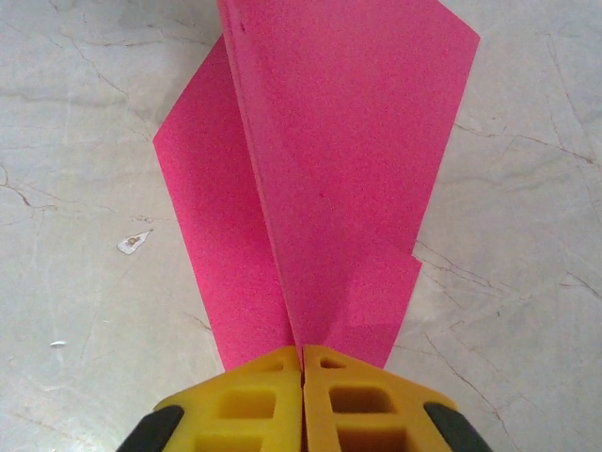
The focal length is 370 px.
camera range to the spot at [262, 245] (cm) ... 11
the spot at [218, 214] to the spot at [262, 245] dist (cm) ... 2
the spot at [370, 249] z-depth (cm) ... 12
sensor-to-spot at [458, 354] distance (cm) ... 11
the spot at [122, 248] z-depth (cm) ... 12
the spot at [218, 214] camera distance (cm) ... 12
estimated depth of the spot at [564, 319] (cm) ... 11
